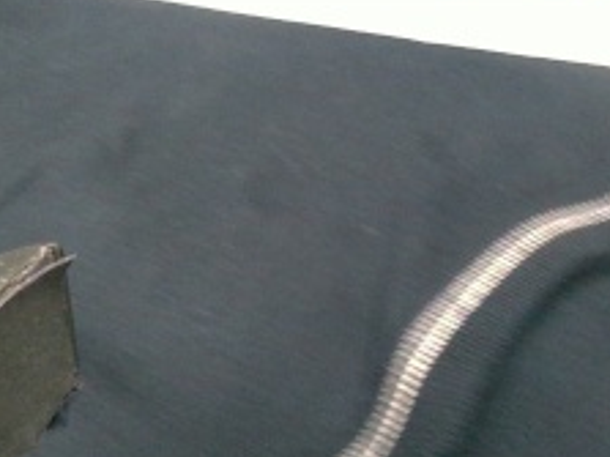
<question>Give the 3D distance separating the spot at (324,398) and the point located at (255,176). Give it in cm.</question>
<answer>It comes to 10.9 centimeters.</answer>
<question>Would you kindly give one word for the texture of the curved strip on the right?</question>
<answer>Ribbed</answer>
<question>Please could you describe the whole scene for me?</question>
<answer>A dark blue-grey, fabric-like surface fills most of the view, with a bright white area along the top right edge. A silvery strip with fine cross ridges curves from the bottom up to the right edge. At the lower left there is a dark, grey-green object with a rough, angular edge, which may be part of the gripper.</answer>
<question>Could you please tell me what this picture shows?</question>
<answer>It shows a close, slightly blurry view of a dark blue-grey, fabric-like surface with a silvery, ribbed strip curving across the right side.</answer>
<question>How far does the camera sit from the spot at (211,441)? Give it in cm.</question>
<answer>Somewhere near 15.1 centimeters.</answer>
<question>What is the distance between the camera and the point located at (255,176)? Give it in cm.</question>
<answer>24.1 centimeters or so.</answer>
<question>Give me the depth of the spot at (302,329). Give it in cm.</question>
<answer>Close to 17.8 centimeters.</answer>
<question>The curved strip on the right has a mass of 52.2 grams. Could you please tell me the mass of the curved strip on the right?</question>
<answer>52.2 grams</answer>
